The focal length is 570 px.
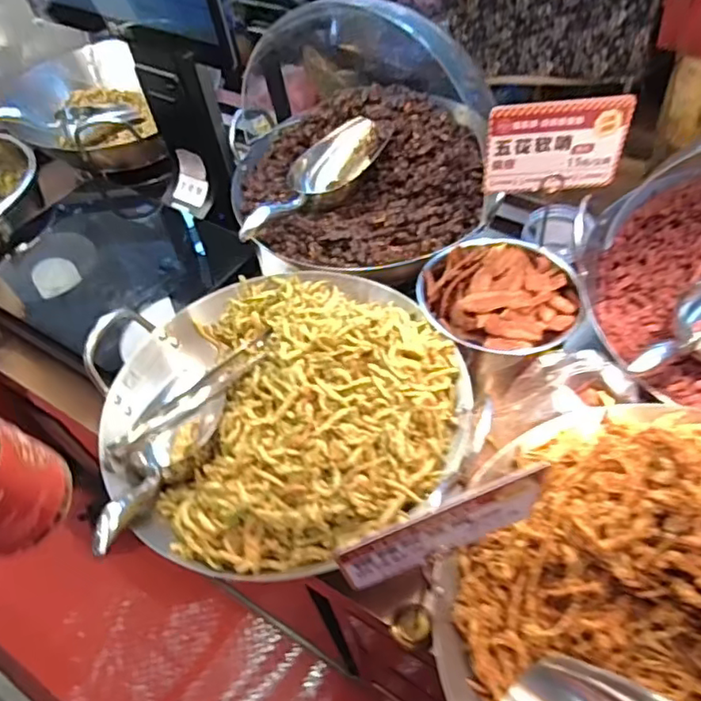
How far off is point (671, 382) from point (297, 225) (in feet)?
1.60

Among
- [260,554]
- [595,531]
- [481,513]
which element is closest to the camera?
[481,513]

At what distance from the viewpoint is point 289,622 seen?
1.29m

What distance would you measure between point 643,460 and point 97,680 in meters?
1.41

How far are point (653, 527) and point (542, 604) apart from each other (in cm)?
10.6

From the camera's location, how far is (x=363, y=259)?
29.28 inches

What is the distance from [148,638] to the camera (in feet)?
4.47

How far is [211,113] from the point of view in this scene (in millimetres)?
825

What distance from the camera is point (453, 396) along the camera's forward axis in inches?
23.60

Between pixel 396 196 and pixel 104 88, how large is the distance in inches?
24.13

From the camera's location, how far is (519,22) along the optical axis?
6.013ft

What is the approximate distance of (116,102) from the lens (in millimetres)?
1094

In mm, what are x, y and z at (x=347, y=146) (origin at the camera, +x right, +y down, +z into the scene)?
(-2, -260, 801)

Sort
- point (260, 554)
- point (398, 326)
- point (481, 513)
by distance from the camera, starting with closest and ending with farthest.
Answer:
point (481, 513)
point (260, 554)
point (398, 326)

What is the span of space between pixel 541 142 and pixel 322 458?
40.0 centimetres

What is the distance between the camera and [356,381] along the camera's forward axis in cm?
57.3

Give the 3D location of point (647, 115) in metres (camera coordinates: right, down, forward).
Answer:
(0.927, -0.714, 1.871)

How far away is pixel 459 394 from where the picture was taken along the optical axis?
0.60 m

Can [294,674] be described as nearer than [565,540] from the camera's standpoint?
No

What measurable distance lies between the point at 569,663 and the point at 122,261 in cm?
149.6

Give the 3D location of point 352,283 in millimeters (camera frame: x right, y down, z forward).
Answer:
(4, -78, 728)

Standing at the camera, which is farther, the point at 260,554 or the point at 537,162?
the point at 537,162

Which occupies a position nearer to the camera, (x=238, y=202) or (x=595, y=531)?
(x=595, y=531)
